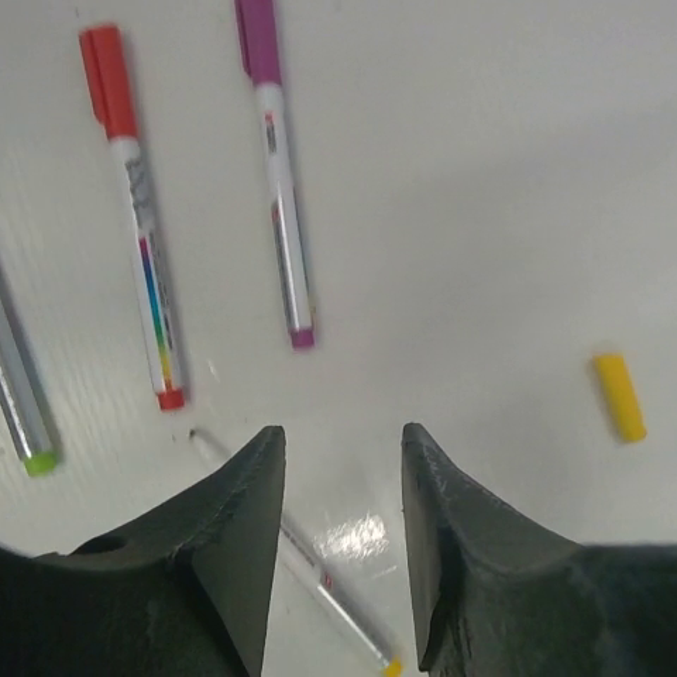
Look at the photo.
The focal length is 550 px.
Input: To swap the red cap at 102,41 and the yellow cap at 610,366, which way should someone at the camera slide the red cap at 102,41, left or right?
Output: Right.
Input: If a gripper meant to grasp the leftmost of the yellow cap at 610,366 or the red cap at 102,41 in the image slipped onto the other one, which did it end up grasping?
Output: The yellow cap.
